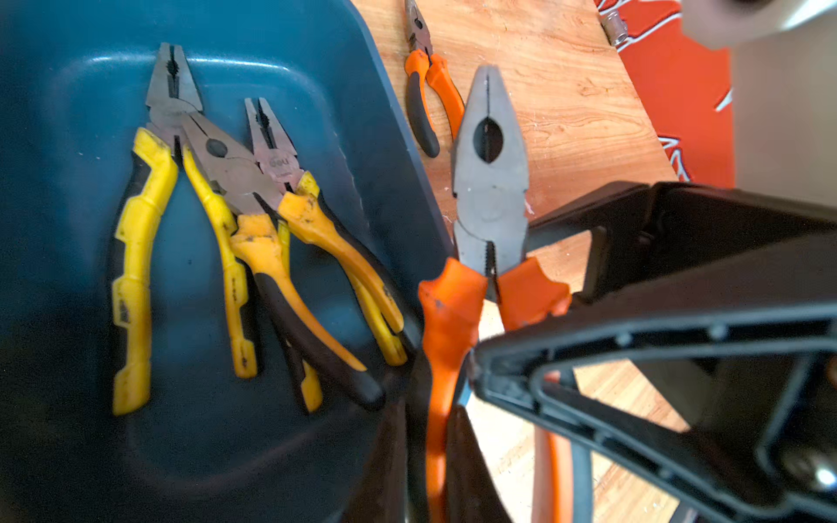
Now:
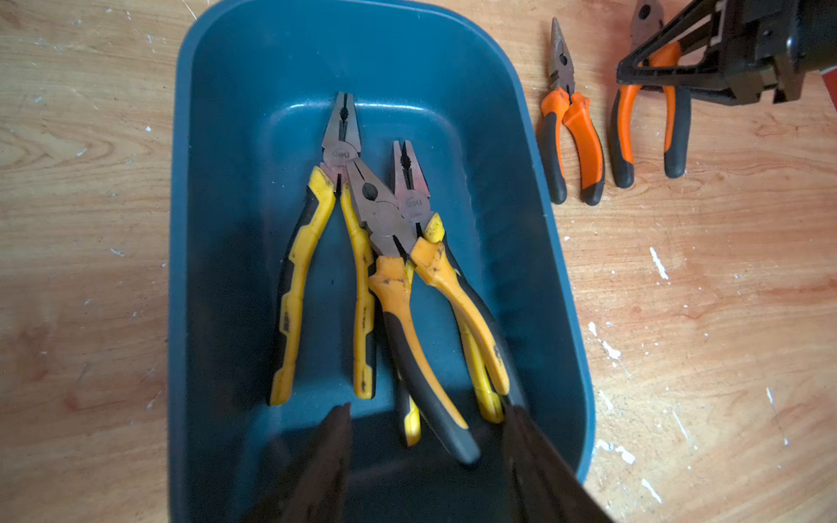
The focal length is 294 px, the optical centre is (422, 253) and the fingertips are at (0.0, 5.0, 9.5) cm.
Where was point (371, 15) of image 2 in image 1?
out of view
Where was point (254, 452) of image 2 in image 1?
[96, 476]
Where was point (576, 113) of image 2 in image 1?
[437, 72]
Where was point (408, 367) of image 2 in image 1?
[292, 326]
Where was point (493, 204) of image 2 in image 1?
[367, 162]
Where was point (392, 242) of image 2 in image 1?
[253, 200]
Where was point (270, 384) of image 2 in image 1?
[111, 388]
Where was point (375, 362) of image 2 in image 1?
[258, 336]
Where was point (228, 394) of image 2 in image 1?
[38, 410]
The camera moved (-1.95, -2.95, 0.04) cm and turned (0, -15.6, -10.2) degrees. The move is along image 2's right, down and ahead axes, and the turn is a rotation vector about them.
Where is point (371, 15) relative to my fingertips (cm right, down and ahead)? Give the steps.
Match in image 1: out of view, so can't triangulate
Depth by eye ~ 15.6 cm
Right of the camera ~ -2.7 cm
Down from the camera ~ -11.9 cm
Offset = (right, down, depth) - fingertips = (-2.7, -11.9, 15.6) - (0.0, 5.0, 9.5) = (-2.7, -16.9, 6.1) cm
Between the fingers? no
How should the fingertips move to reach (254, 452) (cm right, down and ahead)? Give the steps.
Match in image 1: (96, 476)
Lens distortion: small
Without the rotation = (96, 476) rotated by (0, 15.6, 10.2) degrees = (211, 386)
Shift in y = 386 - 452 = -66 px
Pixels from centre = 386 - 253 = 133 px
Depth = (focal length * move down - pixels from centre * move ahead) / shift = (294 * (-2.95) - 133 * 0.04) / (-66) = (-867.3 - 5.32) / (-66) = -872.62 / (-66) = 13.2 cm
Right of the camera ~ -7.6 cm
Down from the camera ~ 8.4 cm
Offset = (right, down, depth) - fingertips = (-7.6, 8.4, 13.2) - (0.0, 5.0, 9.5) = (-7.6, 3.4, 3.7) cm
Between the fingers? no
